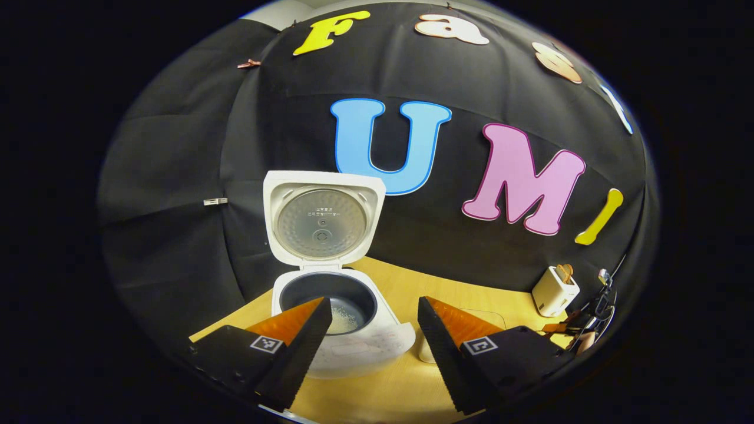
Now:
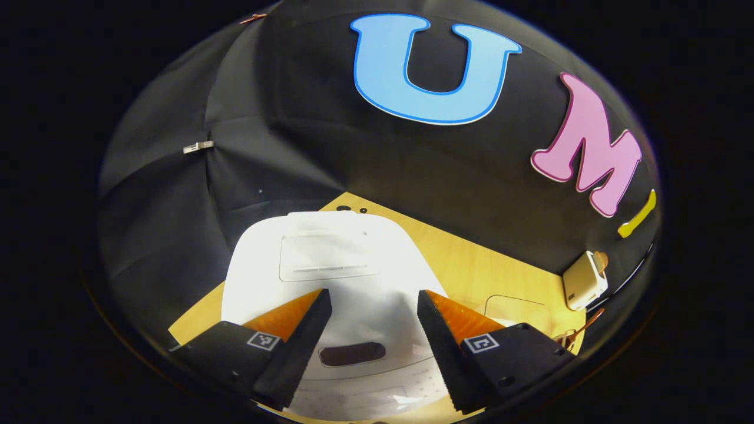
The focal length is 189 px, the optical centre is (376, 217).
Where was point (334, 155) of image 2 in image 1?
hidden
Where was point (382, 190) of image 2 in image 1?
hidden
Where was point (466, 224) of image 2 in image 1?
[428, 263]
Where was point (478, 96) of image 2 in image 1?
[417, 170]
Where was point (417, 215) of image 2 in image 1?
[390, 260]
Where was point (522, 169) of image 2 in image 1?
[459, 217]
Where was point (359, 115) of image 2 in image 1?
hidden
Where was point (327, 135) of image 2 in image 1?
hidden
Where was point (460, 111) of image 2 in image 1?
[406, 184]
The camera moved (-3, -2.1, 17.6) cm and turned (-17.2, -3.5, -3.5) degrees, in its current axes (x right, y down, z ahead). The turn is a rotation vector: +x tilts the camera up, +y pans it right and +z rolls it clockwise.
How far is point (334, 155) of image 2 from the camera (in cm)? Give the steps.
In image 1: hidden, so can't triangulate
Estimated depth ≈ 48.1 cm
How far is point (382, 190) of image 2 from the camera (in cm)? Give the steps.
In image 1: hidden, so can't triangulate
Estimated depth ≈ 52.3 cm
